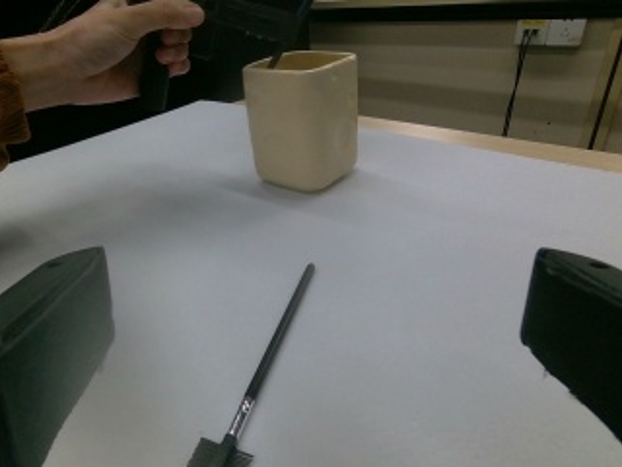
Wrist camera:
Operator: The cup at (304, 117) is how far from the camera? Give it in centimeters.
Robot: About 34.7 centimeters.
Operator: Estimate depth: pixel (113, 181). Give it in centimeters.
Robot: About 44.4 centimeters.
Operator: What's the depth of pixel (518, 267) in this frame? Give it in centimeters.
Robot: About 28.3 centimeters.
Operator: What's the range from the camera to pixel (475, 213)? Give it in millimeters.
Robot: About 345 millimeters.
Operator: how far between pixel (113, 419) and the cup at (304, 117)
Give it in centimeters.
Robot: About 25.5 centimeters.
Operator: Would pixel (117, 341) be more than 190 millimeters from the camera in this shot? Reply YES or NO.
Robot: YES.
